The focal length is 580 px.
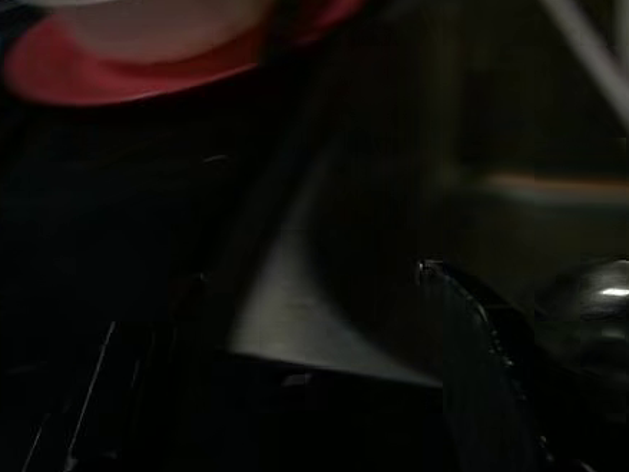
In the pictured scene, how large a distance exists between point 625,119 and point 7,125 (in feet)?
1.32

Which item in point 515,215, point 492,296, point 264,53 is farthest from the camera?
point 515,215

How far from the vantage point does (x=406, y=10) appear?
1.360 feet

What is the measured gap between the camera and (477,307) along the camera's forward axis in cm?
9.5

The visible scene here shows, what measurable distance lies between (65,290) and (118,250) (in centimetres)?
2.3

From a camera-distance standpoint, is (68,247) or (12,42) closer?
(68,247)

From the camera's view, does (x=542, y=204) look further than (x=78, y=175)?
Yes

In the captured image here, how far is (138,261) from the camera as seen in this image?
19.1 centimetres

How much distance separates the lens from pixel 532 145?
463 millimetres

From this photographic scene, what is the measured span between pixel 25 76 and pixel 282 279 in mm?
195

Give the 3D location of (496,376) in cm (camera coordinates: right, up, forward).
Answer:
(2.5, -1.9, 8.5)

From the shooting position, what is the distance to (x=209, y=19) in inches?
10.72

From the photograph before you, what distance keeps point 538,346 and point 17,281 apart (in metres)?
0.16

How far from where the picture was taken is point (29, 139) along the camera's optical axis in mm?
259

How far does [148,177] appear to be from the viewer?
0.23 metres

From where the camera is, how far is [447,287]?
0.11 m

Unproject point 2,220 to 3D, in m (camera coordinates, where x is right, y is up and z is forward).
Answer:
(-0.120, 0.006, 0.214)

